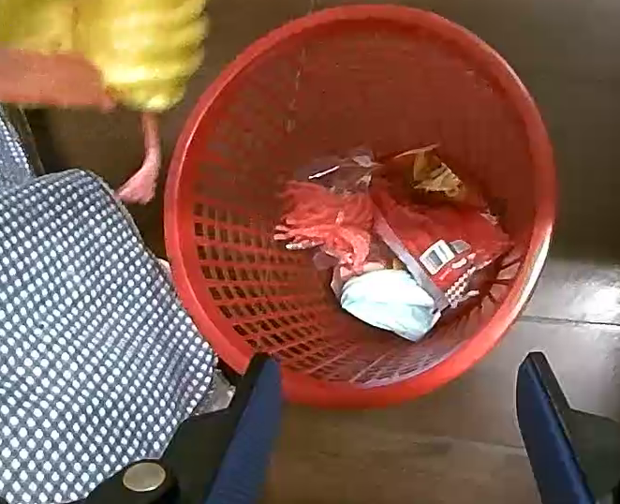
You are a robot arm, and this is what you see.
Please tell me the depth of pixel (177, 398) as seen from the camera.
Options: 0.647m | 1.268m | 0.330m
0.330m
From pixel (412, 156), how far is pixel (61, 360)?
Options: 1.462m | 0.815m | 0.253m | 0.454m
0.253m
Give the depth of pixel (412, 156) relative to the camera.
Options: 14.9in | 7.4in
14.9in
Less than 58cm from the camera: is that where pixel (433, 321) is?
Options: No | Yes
Yes
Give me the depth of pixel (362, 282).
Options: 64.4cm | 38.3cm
38.3cm
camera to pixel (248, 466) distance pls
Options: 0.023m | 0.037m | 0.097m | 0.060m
0.097m
